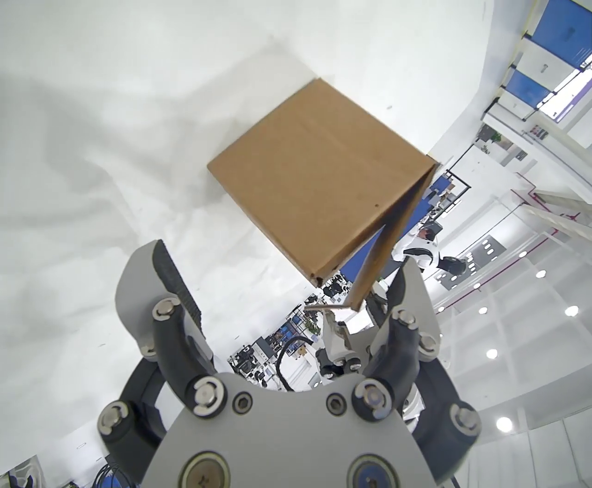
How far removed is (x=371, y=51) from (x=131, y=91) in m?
0.147

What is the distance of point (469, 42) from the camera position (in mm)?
226

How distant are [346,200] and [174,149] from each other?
80 millimetres

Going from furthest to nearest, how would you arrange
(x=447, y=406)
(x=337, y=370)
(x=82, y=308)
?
(x=337, y=370), (x=82, y=308), (x=447, y=406)

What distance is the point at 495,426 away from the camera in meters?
5.607

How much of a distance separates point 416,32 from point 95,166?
22.4 centimetres

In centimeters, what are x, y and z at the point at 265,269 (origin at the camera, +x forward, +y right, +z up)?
(32.6, -3.3, -2.9)

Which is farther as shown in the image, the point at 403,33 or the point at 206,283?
the point at 206,283

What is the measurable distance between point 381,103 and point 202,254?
21.0 cm

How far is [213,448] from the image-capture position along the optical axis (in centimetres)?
5.2

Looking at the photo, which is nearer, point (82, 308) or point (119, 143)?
point (119, 143)

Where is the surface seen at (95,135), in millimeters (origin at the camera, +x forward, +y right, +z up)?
(70, -65, 39)

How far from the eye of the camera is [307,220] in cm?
10.1

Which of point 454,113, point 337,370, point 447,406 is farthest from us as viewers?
point 454,113

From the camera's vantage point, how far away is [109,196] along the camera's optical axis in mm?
89

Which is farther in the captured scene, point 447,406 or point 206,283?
point 206,283

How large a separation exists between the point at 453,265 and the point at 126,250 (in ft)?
9.088

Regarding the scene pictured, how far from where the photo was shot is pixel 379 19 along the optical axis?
11.8cm

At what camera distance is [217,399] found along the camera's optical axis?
57 mm

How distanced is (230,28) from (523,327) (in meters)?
9.718

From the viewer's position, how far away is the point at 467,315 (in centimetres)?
747.2

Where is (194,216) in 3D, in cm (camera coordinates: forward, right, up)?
(13.7, -5.9, 2.1)

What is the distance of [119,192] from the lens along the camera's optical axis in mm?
91
